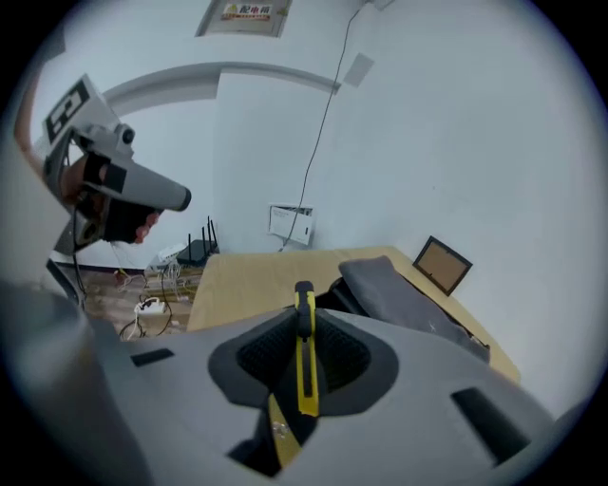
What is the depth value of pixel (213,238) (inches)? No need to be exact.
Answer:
34
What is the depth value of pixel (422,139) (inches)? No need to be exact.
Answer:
13
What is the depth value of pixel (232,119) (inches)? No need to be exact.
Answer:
23
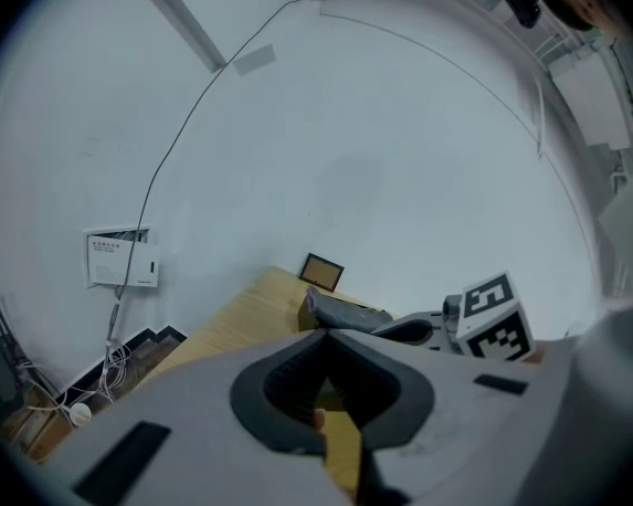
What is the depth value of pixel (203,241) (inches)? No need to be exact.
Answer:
26
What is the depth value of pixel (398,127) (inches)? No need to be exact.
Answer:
21
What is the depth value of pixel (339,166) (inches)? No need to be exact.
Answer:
23
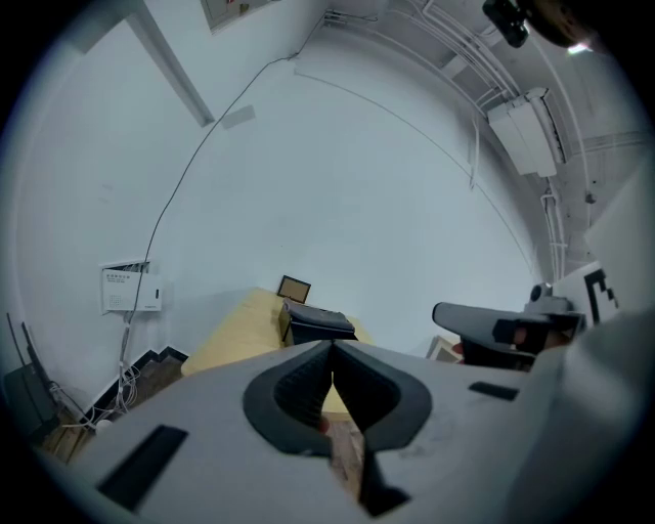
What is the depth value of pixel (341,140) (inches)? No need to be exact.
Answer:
30
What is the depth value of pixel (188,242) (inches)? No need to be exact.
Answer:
26
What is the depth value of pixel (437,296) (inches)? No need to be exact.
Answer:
40
